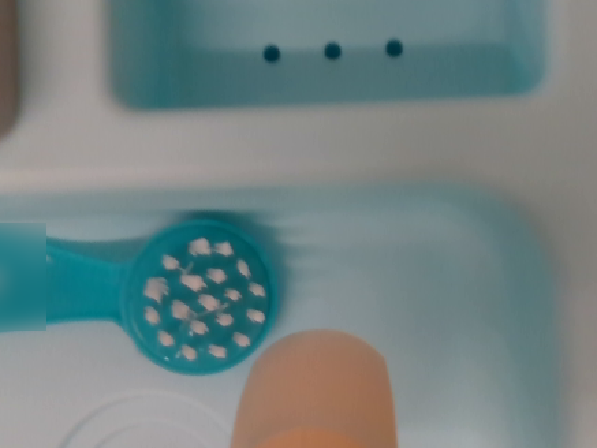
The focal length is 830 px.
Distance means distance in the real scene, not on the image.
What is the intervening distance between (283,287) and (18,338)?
77mm

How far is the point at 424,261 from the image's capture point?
23.2 cm

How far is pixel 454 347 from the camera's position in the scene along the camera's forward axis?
0.23 meters

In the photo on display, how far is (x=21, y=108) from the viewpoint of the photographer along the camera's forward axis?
0.18m

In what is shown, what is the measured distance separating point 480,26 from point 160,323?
0.365 feet

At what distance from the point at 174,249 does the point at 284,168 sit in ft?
0.18

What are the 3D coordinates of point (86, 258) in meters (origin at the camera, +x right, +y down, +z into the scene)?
(-0.058, 0.010, 0.231)

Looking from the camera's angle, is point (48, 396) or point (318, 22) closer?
point (318, 22)

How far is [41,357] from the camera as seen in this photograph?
240mm

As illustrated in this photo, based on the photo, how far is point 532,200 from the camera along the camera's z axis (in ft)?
0.56

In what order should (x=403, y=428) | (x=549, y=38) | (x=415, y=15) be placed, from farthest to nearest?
(x=403, y=428)
(x=415, y=15)
(x=549, y=38)

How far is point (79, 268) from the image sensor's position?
0.758 ft

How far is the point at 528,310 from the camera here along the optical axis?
194 millimetres

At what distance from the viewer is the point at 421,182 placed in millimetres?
177

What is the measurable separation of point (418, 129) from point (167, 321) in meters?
0.09

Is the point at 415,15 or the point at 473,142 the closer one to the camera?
the point at 473,142

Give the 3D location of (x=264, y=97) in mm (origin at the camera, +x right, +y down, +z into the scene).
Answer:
(-9, -33, 217)

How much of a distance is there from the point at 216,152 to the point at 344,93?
5.3 cm

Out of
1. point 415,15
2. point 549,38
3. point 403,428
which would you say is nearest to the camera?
point 549,38

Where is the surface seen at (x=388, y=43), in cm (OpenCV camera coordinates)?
(2.3, -4.7, 21.4)

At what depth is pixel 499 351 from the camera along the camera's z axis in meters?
0.22

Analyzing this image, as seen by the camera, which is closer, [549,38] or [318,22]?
[549,38]

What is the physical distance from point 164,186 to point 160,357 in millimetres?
57
